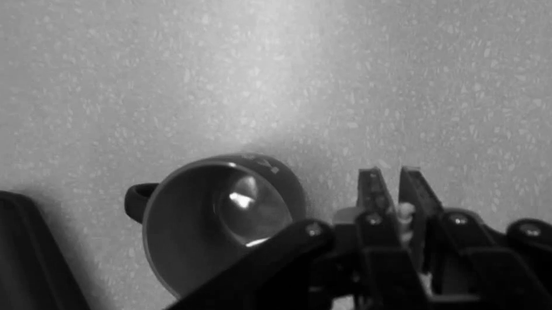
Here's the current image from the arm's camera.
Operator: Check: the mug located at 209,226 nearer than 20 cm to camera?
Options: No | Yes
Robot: No
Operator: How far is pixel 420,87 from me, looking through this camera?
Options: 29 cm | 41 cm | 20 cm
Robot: 29 cm
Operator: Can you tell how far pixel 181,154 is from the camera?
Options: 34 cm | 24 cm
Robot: 34 cm
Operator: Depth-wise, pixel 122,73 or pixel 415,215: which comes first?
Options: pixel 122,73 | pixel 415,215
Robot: pixel 415,215
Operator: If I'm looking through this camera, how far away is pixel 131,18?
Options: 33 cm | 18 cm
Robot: 33 cm
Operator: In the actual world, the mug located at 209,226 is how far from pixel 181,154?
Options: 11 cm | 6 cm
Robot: 6 cm
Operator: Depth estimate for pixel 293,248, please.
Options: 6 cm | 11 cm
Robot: 11 cm
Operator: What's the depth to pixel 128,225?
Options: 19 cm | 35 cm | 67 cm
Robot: 35 cm
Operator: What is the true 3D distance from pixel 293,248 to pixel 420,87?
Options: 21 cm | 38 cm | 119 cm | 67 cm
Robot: 21 cm
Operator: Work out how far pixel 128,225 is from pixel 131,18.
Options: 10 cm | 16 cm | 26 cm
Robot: 16 cm
